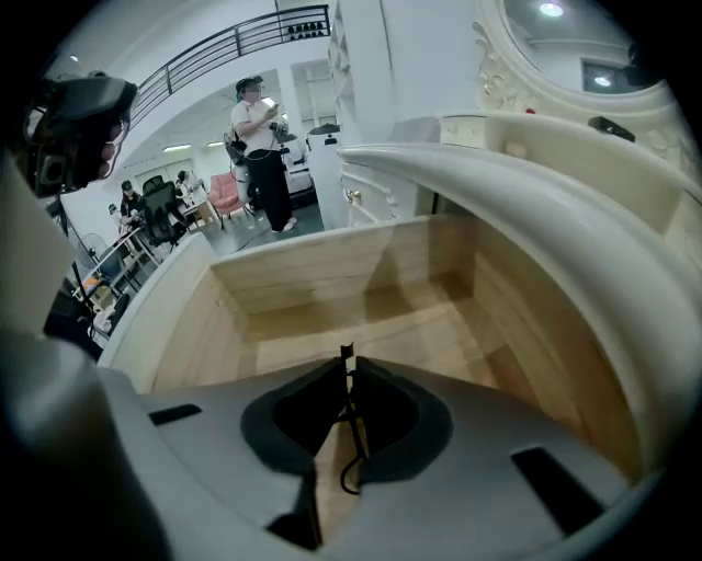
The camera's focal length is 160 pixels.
Query: The spot at (475,249) — depth?
Result: 14.4 cm.
Query: Give an estimate of the distance between the spot at (460,258) and the spot at (260,363).
Result: 23.3 cm.
Query: In this picture, how far from the camera is the bare drawer floor at (418,330)?
Result: 14.5 cm.
